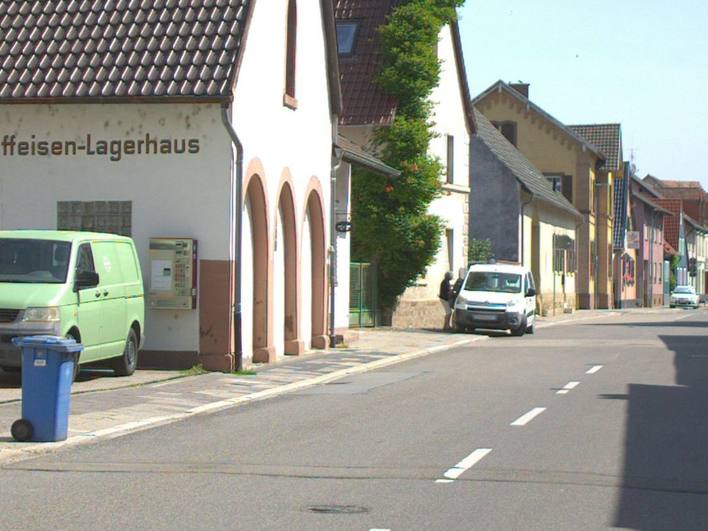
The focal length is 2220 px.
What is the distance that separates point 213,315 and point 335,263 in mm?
10218

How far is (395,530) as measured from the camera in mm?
13228

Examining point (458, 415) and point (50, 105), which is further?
point (50, 105)

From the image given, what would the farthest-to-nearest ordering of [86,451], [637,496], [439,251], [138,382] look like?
[439,251] > [138,382] > [86,451] > [637,496]

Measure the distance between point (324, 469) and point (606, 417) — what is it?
712 centimetres

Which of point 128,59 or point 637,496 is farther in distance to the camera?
point 128,59

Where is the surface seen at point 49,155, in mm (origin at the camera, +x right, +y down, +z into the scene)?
(-4582, -1648, 33357)

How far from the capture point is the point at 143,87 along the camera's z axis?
1268 inches

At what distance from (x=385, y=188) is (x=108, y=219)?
2418 centimetres

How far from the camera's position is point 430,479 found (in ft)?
54.0

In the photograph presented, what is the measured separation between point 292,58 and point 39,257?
23.4ft

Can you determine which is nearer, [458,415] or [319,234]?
[458,415]

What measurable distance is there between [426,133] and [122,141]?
970 inches

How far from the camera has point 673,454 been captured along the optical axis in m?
19.6

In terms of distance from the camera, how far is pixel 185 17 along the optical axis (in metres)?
33.3

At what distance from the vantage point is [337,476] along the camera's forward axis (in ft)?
54.7

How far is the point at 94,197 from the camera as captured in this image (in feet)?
109

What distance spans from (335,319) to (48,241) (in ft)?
48.4

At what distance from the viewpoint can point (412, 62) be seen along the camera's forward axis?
58149mm

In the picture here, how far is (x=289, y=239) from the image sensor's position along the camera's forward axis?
36.1 meters

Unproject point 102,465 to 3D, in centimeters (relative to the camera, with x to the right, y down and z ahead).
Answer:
(-198, 157, 1748)

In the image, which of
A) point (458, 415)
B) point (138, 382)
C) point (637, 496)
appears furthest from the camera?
point (138, 382)

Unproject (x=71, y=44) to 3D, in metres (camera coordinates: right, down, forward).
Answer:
(-4.25, -3.30, 33.35)
